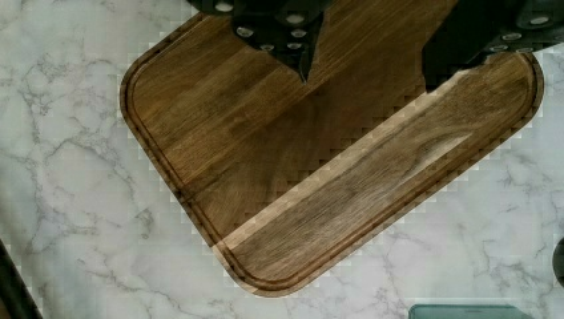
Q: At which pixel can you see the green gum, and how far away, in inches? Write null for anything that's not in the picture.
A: null
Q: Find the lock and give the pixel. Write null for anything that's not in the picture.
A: null
